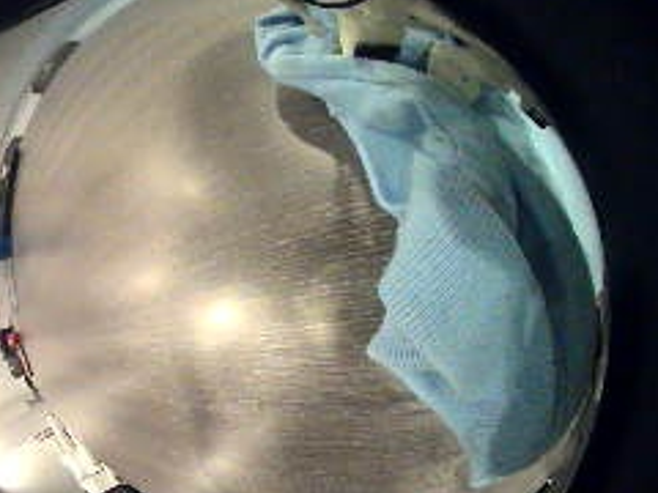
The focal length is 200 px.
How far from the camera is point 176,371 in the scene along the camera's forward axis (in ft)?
0.268

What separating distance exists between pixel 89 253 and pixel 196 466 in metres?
0.208

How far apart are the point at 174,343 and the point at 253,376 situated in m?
0.053

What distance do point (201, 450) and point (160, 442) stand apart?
0.177 ft

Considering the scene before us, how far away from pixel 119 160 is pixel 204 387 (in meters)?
0.170

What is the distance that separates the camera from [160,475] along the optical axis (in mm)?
70

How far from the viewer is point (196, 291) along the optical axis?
85mm

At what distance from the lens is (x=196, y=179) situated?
9.0 centimetres

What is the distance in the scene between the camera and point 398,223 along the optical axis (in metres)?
0.085

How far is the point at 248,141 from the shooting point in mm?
90

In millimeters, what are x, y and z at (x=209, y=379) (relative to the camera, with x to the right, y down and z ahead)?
(-61, 71, 81)

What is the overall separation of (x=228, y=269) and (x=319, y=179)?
5.5 cm

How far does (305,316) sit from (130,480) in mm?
418

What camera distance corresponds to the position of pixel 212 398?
3.14 inches

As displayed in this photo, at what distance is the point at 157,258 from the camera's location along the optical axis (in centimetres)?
8.8

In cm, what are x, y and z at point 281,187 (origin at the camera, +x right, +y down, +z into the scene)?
(-1.9, -2.5, 8.8)

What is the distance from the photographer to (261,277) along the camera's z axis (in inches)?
3.34

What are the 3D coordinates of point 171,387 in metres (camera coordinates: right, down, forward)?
(-0.095, 0.087, 0.081)
